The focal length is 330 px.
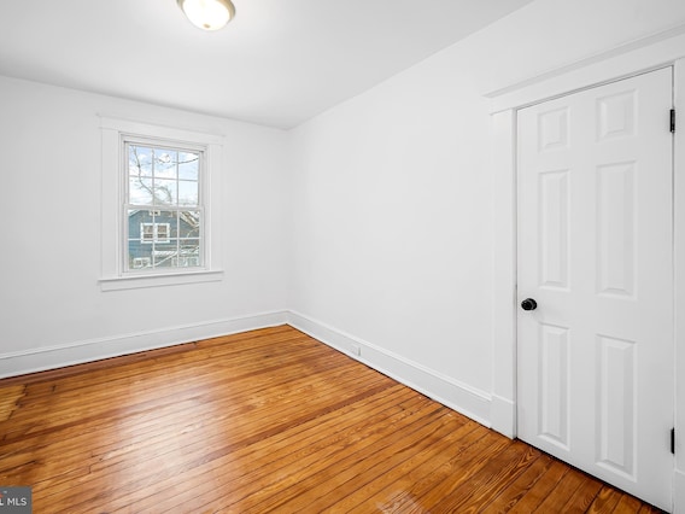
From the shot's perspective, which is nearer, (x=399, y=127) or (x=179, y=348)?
(x=399, y=127)

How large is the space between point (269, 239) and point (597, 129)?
3.75m

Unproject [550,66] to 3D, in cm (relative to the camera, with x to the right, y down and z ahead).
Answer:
(120, -110, 196)

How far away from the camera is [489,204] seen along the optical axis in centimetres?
232

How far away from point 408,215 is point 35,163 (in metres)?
3.58

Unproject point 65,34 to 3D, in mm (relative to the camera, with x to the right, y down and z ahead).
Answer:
(-2010, -1613, 2346)

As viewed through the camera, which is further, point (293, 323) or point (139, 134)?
point (293, 323)

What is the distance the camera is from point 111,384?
9.54 ft

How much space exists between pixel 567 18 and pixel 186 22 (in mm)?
2371

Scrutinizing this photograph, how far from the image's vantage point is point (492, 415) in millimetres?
2297

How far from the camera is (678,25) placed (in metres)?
1.53

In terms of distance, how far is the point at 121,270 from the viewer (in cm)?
361

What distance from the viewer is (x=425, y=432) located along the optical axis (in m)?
2.27

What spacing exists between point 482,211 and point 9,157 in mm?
4179

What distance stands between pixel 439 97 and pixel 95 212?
3.54m

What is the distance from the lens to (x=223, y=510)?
1592 mm

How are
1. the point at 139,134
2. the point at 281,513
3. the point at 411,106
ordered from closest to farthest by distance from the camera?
the point at 281,513 → the point at 411,106 → the point at 139,134

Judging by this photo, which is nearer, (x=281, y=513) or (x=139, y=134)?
(x=281, y=513)

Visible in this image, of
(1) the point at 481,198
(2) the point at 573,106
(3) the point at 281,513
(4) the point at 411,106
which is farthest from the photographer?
(4) the point at 411,106

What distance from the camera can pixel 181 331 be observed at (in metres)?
3.95

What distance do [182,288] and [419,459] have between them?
3233 millimetres

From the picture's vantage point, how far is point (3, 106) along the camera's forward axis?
9.68 feet

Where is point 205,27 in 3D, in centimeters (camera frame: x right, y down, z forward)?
(-90, -150, 213)
